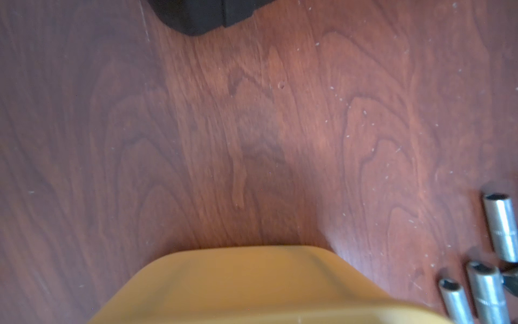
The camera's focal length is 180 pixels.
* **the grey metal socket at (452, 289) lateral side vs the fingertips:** right
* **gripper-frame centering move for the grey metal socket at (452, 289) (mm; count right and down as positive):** (141, 44)
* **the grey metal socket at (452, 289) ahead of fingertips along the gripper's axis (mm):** 15
